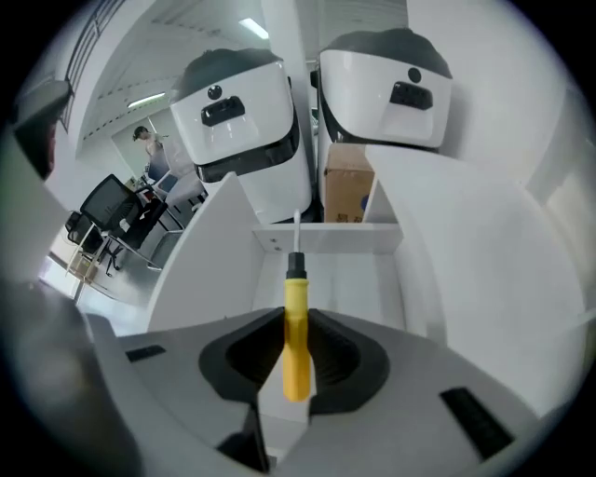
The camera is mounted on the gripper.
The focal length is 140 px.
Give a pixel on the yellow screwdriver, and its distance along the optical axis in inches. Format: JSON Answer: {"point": [294, 359], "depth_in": 4}
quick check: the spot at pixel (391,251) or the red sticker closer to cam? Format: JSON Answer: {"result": null}
